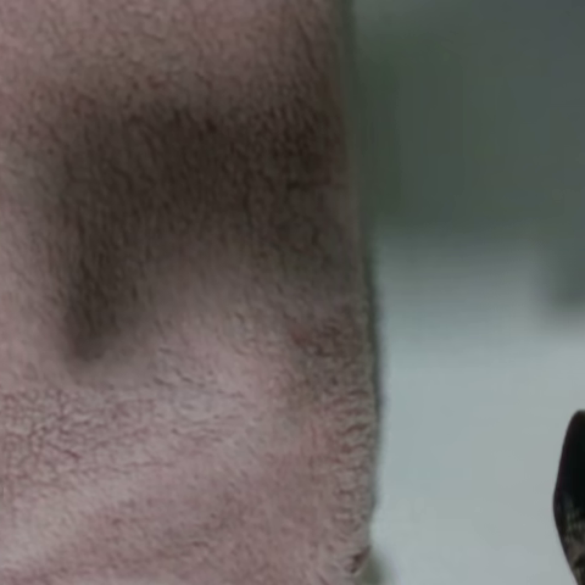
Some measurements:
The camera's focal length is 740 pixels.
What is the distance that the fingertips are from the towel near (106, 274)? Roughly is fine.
It measures 5 cm.
